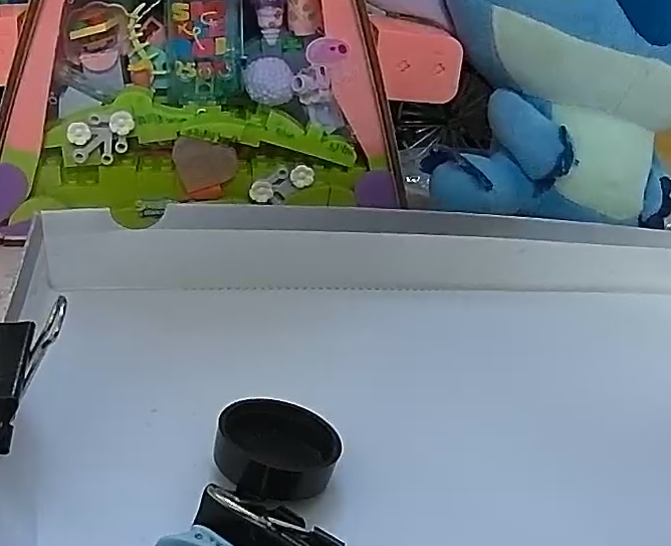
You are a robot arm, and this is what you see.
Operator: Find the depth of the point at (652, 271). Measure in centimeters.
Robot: 32.6
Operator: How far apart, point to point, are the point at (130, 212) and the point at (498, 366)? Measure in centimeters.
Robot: 14.6
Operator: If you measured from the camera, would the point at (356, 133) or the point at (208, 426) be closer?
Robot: point at (208, 426)
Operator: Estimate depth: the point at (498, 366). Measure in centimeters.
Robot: 26.6
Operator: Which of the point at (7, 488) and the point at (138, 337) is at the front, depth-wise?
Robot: point at (7, 488)
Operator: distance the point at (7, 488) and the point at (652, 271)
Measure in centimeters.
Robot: 28.2
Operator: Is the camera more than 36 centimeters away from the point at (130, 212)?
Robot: No.
